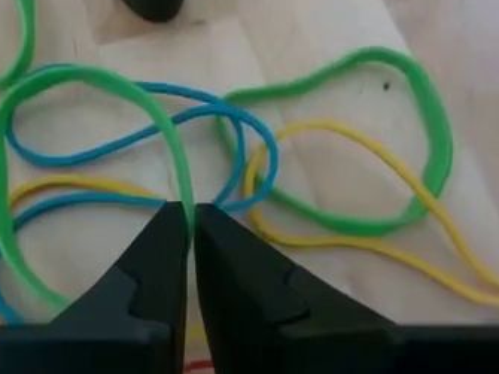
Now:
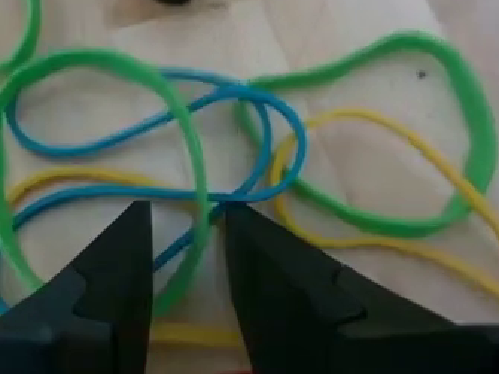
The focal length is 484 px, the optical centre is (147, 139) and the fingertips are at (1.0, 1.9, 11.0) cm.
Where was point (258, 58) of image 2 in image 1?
[236, 72]
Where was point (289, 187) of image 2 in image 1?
[264, 193]
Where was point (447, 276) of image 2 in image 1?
[407, 271]
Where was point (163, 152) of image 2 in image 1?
[148, 163]
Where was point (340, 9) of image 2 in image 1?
[312, 26]
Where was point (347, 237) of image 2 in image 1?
[317, 238]
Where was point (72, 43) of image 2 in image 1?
[64, 60]
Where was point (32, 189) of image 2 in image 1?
[26, 196]
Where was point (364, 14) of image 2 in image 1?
[334, 30]
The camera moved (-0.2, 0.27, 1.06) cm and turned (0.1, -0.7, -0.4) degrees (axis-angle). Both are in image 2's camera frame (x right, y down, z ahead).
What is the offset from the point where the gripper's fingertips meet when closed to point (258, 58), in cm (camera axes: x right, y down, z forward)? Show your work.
Match in image 1: (236, 72)
Lens distortion: small
Without the rotation = (236, 72) rotated by (-0.1, 0.7, 0.4) degrees = (243, 73)
Disparity in x = 243 − 258 = -15 px
Pixels from centre = 243 − 147 = 96 px
Depth = (focal length × move right − pixels from centre × move ahead) / disparity = (484 × (-0.2) − 96 × 1.06) / (-15) = (-96.8 − 101.76) / (-15) = -198.56 / (-15) = 13.2 cm
Right of the camera = (x − centre x) × depth / focal length = (258 − 147) × 13.2 / 484 = 3.0 cm
Down from the camera = (y − centre y) × depth / focal length = (58 − 139) × 13.2 / 484 = -2.2 cm
From the fingertips = (right, down, depth) − fingertips = (3.0, -2.2, 13.2) − (1.0, 1.9, 11.0) = (2.0, -4.1, 2.2) cm
Would the fingertips close on that exact spot? no
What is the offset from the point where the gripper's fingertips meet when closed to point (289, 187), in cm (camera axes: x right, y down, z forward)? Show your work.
Match in image 1: (264, 193)
Lens distortion: small
Without the rotation = (264, 193) rotated by (-0.1, 0.7, 0.4) degrees = (270, 195)
Disparity in x = 270 − 289 = -19 px
Pixels from centre = 270 − 147 = 123 px
Depth = (focal length × move right − pixels from centre × move ahead) / disparity = (484 × (-0.2) − 123 × 1.06) / (-19) = (-96.8 − 130.38) / (-19) = -227.18 / (-19) = 12.0 cm
Right of the camera = (x − centre x) × depth / focal length = (289 − 147) × 12.0 / 484 = 3.5 cm
Down from the camera = (y − centre y) × depth / focal length = (187 − 139) × 12.0 / 484 = 1.2 cm
From the fingertips = (right, down, depth) − fingertips = (3.5, 1.2, 12.0) − (1.0, 1.9, 11.0) = (2.5, -0.7, 1.0) cm
Would the fingertips close on that exact spot? maybe
